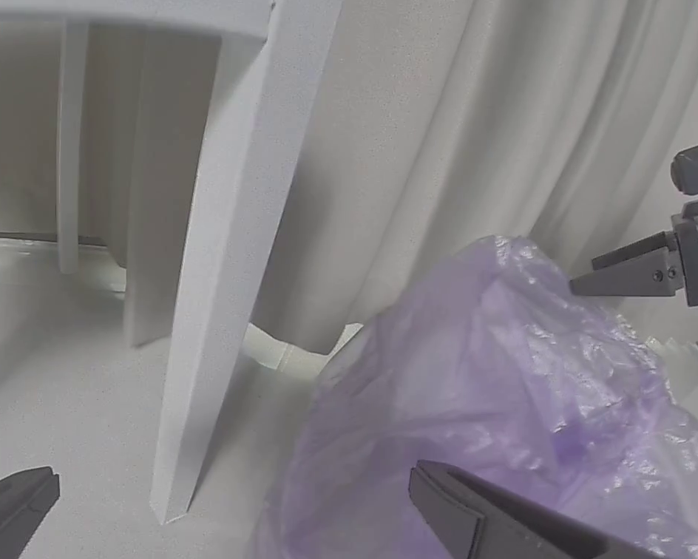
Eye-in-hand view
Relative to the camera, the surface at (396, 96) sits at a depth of 0.338 metres.
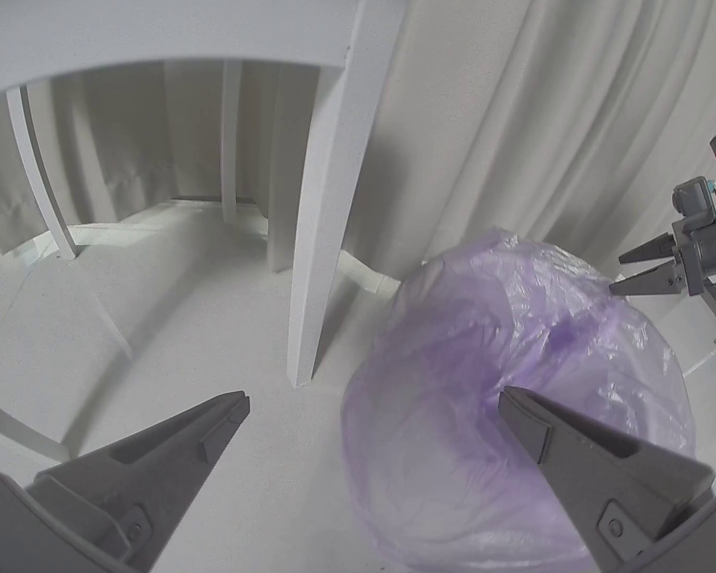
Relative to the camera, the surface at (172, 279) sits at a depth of 0.412 metres.
